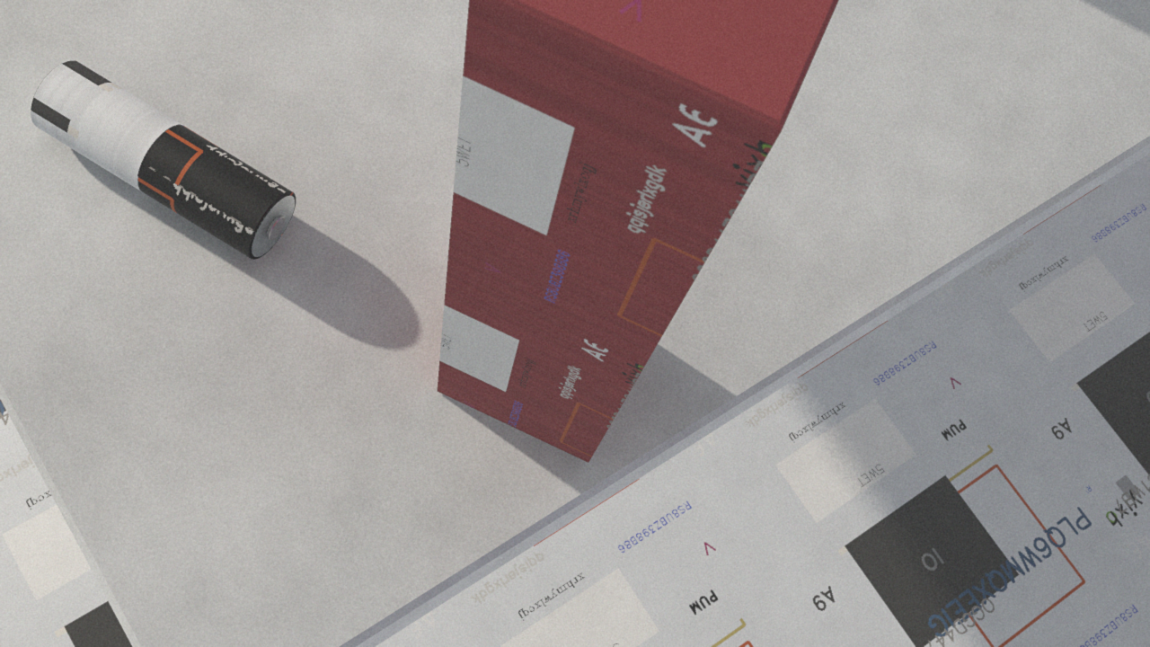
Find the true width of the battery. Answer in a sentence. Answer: A grasp on the battery requires a jaw opening of about 2.0 cm.
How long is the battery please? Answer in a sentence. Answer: Taking its longest dimension, the battery measures about 7.3 cm.
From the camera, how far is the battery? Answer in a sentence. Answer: The image puts the battery at a depth of 31.0 cm.
